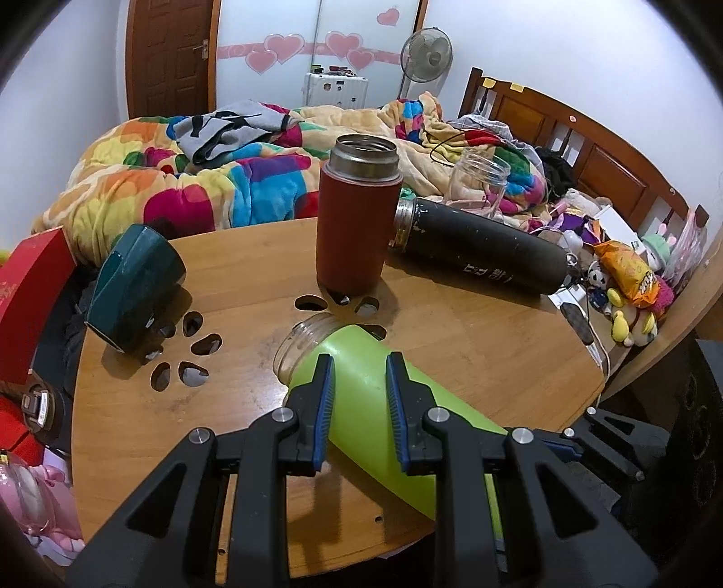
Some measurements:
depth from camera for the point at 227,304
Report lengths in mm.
approximately 222mm

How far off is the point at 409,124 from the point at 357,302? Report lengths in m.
approximately 0.879m

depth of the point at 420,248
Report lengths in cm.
approximately 26.5cm

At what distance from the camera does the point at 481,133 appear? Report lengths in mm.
approximately 697mm

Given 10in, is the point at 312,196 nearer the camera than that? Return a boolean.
false

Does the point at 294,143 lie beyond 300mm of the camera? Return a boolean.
true

